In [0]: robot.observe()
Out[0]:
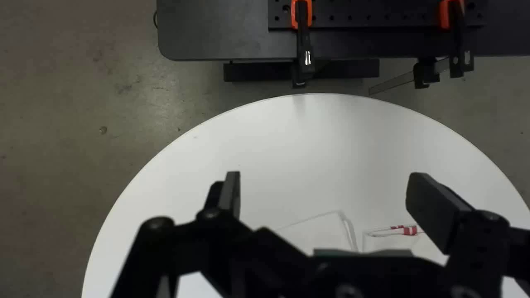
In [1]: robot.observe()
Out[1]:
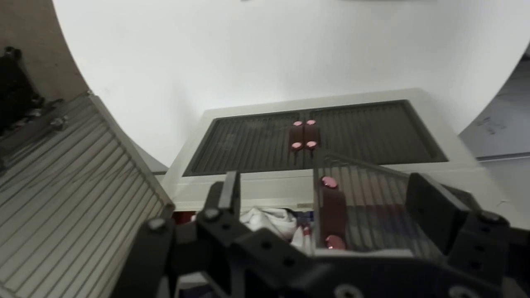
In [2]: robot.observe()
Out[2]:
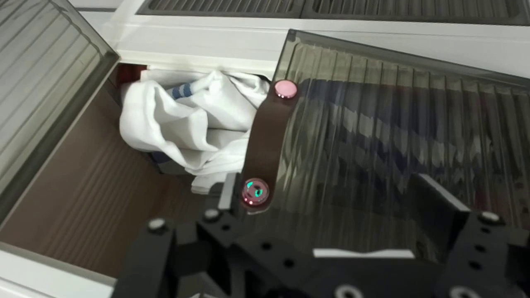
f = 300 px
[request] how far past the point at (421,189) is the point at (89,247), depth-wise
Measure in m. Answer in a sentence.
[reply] The camera's distance to the point at (89,247) is greater than its distance to the point at (421,189) by 0.255 metres.
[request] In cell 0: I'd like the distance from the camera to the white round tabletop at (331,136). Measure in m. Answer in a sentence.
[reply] The distance from the camera to the white round tabletop at (331,136) is 0.555 metres.
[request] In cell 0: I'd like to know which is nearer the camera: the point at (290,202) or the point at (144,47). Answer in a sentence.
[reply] Between the point at (290,202) and the point at (144,47), the one that comes first in depth is the point at (290,202).
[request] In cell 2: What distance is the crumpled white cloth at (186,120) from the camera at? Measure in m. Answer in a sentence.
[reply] Looking through the camera, the crumpled white cloth at (186,120) is about 0.322 metres away.
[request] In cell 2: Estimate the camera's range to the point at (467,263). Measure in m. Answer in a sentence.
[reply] Along the camera's viewing axis, the point at (467,263) is 0.085 metres out.
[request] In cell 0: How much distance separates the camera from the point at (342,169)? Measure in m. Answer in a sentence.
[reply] The point at (342,169) appears at a camera distance of 0.559 metres.
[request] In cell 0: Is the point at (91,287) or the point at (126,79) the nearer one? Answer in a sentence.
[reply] Comparing the point at (91,287) and the point at (126,79), the smaller distance from the camera belongs to the point at (91,287).
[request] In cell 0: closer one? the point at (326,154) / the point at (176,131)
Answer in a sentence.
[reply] Between the point at (326,154) and the point at (176,131), the one that comes first in depth is the point at (326,154).
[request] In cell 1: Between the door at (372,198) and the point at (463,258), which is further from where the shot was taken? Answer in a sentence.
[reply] When the point at (463,258) and the door at (372,198) are compared by camera distance, the farther is the door at (372,198).
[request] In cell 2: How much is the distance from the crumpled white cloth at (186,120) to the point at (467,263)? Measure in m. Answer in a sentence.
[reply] The straight-line distance between the crumpled white cloth at (186,120) and the point at (467,263) is 0.283 metres.
